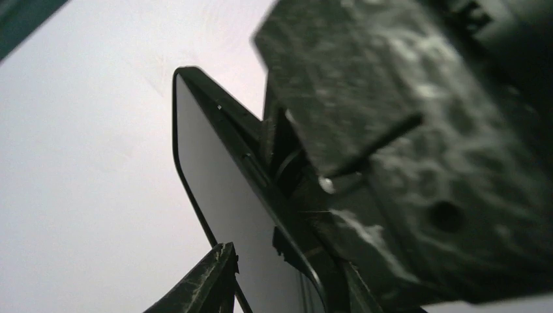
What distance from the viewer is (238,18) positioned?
469 mm

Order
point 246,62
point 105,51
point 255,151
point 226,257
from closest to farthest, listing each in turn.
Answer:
1. point 226,257
2. point 255,151
3. point 246,62
4. point 105,51

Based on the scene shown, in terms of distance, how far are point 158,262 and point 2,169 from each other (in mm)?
357

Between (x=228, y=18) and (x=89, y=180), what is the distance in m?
0.380

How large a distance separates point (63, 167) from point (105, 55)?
0.218 m

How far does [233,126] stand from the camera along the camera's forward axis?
0.411ft

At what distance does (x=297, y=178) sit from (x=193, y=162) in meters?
0.086

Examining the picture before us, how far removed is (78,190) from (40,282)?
18.7 centimetres

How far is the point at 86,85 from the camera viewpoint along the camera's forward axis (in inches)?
20.07

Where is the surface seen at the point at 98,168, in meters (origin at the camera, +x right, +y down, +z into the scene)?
(-0.322, 0.023, 0.504)

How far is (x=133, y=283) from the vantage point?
19.26 inches

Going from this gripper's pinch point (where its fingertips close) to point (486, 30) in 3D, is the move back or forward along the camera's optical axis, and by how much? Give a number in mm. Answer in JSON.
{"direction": "back", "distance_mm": 53}

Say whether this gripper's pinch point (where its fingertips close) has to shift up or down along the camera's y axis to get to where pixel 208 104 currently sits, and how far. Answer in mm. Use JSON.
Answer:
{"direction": "up", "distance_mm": 59}

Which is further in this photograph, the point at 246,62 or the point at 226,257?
the point at 246,62

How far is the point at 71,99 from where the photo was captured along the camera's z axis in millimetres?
514

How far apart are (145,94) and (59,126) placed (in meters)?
0.180

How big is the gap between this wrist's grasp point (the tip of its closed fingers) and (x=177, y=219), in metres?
0.429

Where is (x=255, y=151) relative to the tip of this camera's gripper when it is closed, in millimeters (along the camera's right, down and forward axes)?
(-10, -36, 17)

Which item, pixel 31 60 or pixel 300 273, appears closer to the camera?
pixel 300 273

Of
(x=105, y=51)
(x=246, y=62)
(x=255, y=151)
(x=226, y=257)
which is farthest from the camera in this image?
(x=105, y=51)

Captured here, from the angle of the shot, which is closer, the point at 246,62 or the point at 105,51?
the point at 246,62

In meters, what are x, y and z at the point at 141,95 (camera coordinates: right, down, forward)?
(-0.240, -0.106, 0.494)

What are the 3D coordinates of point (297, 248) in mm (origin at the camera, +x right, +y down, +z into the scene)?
(6, 27, 82)

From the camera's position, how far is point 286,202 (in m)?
0.094

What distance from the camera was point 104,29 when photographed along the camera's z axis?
1.661 ft

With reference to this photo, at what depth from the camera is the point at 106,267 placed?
1.634ft

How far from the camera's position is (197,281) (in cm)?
6.5
